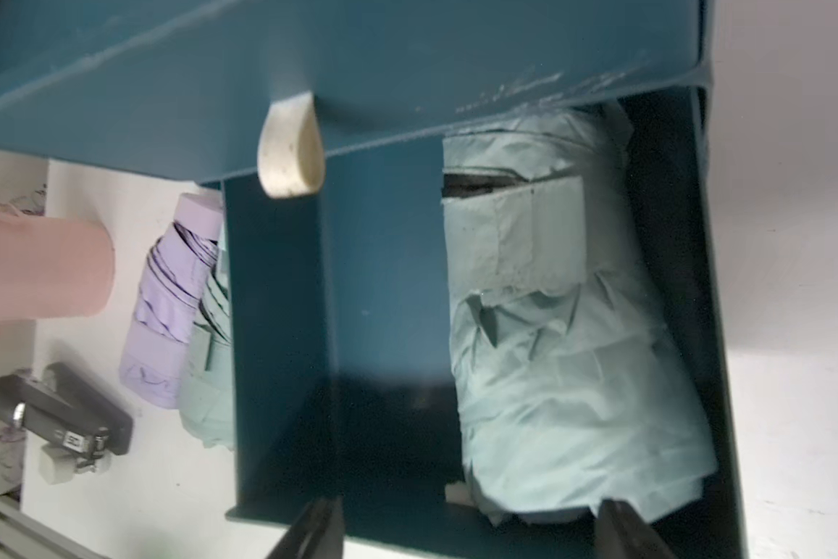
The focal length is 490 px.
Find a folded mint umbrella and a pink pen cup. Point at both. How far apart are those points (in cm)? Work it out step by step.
Folded mint umbrella: at (564, 330), depth ≈ 14.3 cm
Pink pen cup: at (30, 276), depth ≈ 41.3 cm
Difference in the image plane ≈ 39.4 cm
Depth difference = 41.3 - 14.3 = 27.0 cm
Total distance = √(difference in the image plane² + depth difference²) = √(39.4² + 27.0²) = 47.8 cm
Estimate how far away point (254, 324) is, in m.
0.211
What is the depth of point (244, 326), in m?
0.207
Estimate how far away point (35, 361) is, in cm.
52.4
